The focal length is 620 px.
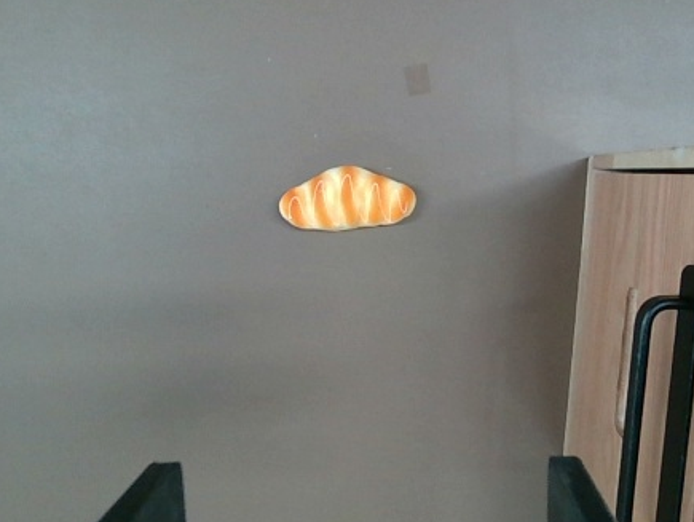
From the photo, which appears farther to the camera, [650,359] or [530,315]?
[530,315]

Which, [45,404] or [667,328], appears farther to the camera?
[45,404]

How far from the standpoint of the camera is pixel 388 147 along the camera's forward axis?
2.071 feet

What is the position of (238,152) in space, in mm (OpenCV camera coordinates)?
(-110, -112, 648)

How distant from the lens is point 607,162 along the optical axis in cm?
55.1

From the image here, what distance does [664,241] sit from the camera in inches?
16.44

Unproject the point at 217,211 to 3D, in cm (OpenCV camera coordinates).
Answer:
(-13.3, -5.2, 65.9)

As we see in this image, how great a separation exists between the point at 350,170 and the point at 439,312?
17.5cm

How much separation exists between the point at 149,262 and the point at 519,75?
1.412 feet

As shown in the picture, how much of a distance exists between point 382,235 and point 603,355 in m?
0.247

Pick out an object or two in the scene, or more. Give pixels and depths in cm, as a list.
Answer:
- small striped bread roll (348, 197): 60.7 cm
- black bar handle (680, 391): 37.8 cm

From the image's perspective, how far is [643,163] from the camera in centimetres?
45.3

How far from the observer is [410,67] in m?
0.617

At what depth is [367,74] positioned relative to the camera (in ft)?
2.043

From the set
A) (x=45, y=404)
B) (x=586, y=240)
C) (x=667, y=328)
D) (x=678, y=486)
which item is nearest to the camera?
(x=678, y=486)

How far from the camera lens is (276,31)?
627mm

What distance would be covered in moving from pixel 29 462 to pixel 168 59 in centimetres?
46.3

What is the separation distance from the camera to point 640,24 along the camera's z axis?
0.586m
